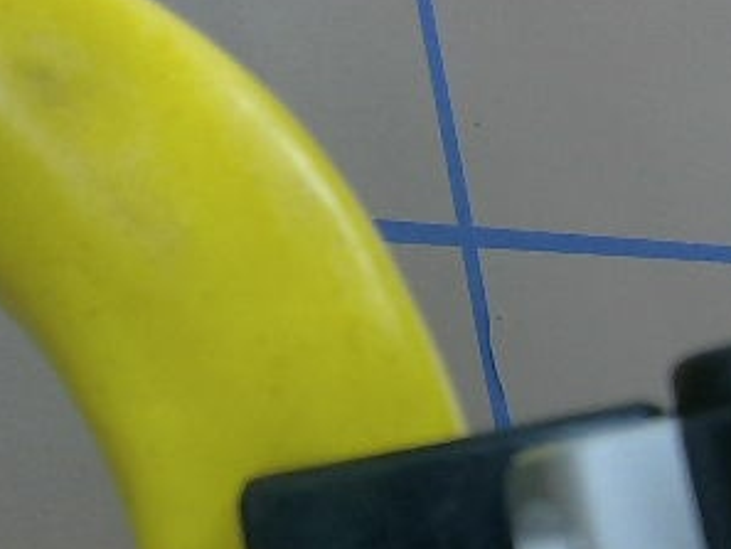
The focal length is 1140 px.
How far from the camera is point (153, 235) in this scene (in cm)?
12.3

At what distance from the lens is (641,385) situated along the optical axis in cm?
58.8

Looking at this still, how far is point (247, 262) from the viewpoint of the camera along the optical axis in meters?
0.124

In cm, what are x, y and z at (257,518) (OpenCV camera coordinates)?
(-1.0, 2.3, 10.5)

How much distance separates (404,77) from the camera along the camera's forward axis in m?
0.541

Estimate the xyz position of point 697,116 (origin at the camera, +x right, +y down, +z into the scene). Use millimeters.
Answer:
(186, -88, 692)

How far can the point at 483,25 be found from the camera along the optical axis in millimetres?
589

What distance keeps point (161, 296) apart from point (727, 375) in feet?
0.190

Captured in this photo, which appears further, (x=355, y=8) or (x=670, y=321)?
(x=670, y=321)

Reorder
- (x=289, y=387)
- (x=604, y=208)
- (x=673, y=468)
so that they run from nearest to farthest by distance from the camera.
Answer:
(x=673, y=468) → (x=289, y=387) → (x=604, y=208)

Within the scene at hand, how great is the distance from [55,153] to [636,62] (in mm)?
580

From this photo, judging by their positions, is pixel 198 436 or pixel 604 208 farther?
pixel 604 208

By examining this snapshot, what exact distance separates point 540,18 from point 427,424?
52.5 cm

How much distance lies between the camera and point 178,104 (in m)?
0.129

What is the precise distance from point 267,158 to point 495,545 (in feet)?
0.174

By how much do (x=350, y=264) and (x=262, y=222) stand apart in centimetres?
1.1

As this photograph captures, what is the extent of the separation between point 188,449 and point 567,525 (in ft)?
0.152

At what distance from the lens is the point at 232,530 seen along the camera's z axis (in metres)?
0.118

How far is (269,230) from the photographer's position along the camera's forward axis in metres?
0.126

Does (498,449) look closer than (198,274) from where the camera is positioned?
Yes

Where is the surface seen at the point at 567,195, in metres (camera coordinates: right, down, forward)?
(0.099, -0.038, 0.594)

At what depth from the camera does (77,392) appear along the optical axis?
12.9 cm

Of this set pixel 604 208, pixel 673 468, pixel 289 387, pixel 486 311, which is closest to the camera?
pixel 673 468
